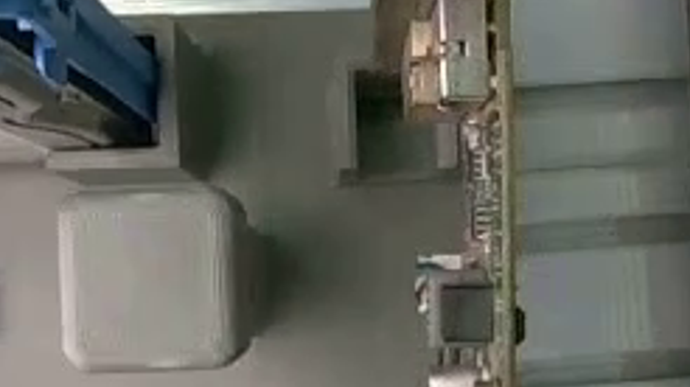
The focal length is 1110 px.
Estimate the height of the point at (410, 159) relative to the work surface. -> ~0.022m
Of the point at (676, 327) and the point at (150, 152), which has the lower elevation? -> the point at (676, 327)
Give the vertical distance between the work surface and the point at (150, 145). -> ~0.036m
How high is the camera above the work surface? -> ~0.320m
